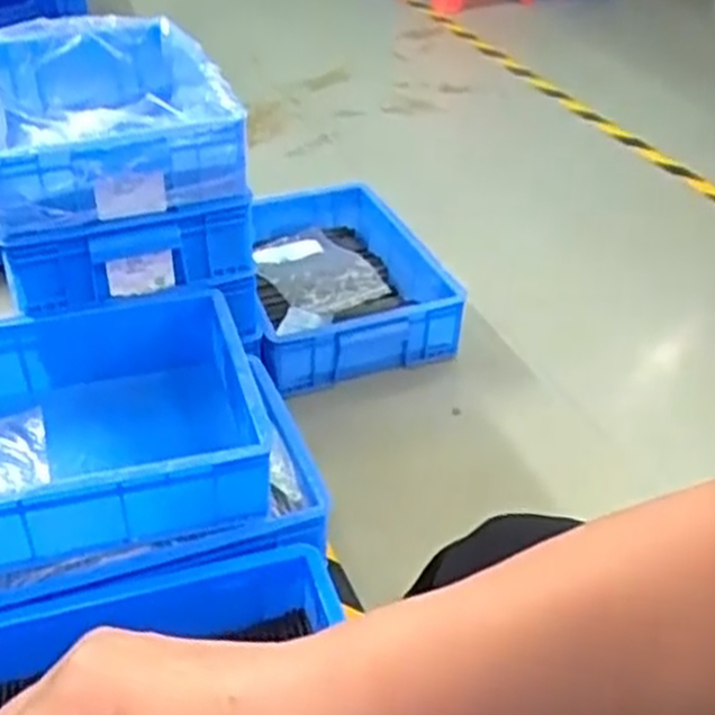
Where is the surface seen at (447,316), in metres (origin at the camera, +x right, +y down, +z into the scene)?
(0.137, -0.062, 1.341)

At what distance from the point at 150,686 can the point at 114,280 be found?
3.096ft

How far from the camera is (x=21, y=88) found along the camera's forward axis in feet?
4.49

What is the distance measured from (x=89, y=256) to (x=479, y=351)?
64.0 centimetres

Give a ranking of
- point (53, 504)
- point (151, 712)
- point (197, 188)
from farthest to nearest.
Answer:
point (197, 188)
point (53, 504)
point (151, 712)

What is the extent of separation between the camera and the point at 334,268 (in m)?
1.53

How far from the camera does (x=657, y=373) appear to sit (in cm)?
155.1

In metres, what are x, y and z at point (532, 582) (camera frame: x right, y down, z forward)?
(0.065, 0.084, 0.327)

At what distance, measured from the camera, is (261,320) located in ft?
4.10

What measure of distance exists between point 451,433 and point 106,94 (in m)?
0.77

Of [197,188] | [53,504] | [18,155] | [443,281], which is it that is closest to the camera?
[53,504]

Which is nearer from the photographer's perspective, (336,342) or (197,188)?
(197,188)

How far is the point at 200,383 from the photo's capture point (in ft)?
3.81

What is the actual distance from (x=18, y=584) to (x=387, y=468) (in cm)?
52.1

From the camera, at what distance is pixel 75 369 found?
3.694ft

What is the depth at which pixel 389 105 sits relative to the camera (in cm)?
266.7

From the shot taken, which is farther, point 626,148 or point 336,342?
point 626,148

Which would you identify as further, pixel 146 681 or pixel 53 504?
pixel 53 504

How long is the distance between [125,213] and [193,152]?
0.11m

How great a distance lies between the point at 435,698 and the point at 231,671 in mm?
73

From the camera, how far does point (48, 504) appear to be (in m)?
0.84

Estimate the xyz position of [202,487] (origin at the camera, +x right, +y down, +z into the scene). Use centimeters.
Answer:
(-16.0, 13.4, 90.7)

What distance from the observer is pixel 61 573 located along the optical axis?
89.4 centimetres
